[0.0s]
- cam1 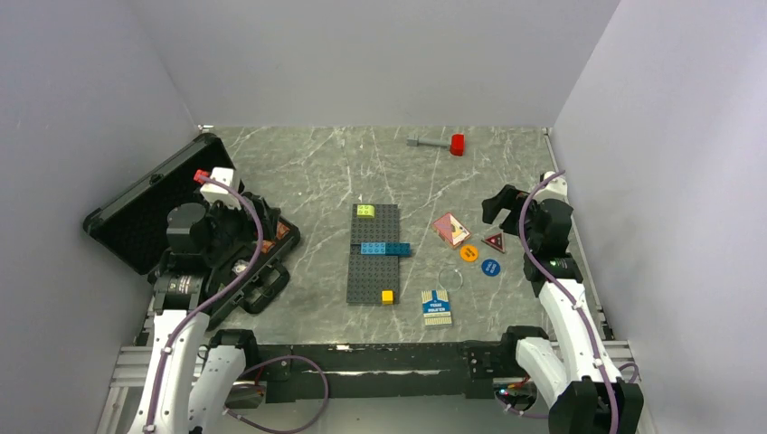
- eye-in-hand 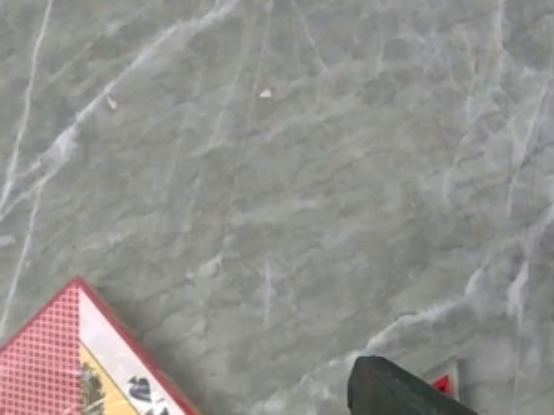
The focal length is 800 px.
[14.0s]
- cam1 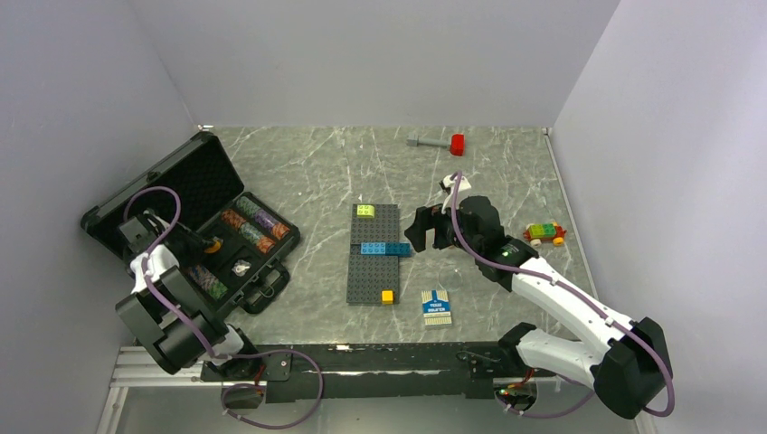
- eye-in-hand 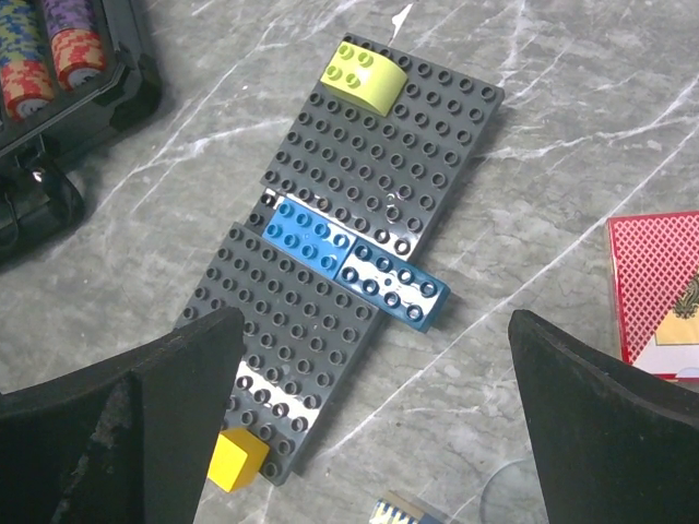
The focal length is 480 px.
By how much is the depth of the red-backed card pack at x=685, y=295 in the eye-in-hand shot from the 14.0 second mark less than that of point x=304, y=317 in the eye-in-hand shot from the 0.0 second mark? 0.091 m
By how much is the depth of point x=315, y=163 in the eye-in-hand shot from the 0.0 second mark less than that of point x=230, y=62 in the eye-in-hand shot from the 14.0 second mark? 0.056 m
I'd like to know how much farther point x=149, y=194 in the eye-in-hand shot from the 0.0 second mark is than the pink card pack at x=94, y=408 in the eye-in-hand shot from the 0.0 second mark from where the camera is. 0.056 m
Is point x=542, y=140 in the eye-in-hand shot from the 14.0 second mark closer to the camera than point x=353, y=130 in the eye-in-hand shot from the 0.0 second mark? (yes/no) Yes
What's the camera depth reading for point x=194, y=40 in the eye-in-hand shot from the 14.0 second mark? 0.425 m
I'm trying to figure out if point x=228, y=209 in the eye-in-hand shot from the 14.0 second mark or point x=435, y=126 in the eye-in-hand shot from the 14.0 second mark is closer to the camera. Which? Point x=435, y=126 in the eye-in-hand shot from the 14.0 second mark
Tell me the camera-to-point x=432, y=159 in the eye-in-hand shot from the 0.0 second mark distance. 0.339 m
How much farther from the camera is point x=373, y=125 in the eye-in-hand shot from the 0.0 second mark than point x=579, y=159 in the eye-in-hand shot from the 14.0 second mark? 0.063 m
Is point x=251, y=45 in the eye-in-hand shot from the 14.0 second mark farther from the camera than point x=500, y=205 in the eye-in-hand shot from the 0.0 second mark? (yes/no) Yes
